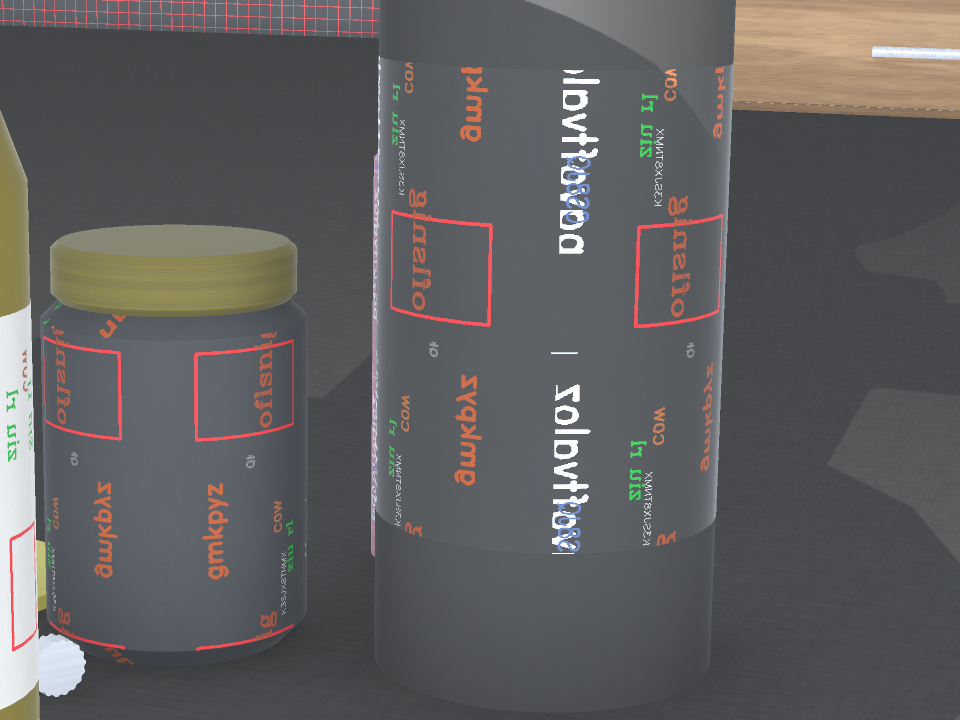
Question: Can you tell if the surface at (28,558) is closer to the camera than the jar at pixel (174,443)?
[A] Yes
[B] No
Answer: [A] Yes

Question: Give the depth of the bolt at pixel (59,665) relative to the camera.
[A] 173 millimetres
[B] 537 millimetres
[C] 304 millimetres
[D] 98 millimetres
Answer: [B] 537 millimetres

Question: Distance of the surface at (953,30) from the lens?
[A] 3595 millimetres
[B] 2246 millimetres
[C] 1403 millimetres
[D] 5755 millimetres
Answer: [B] 2246 millimetres

Question: Estimate the camera's range to the surface at (713,346).
[A] 99 millimetres
[B] 174 millimetres
[C] 307 millimetres
[D] 541 millimetres
Answer: [D] 541 millimetres

Question: Please tell me whether the surface at (162,242) or the surface at (823,509) is farther from the camera.
[A] the surface at (823,509)
[B] the surface at (162,242)
Answer: [A] the surface at (823,509)

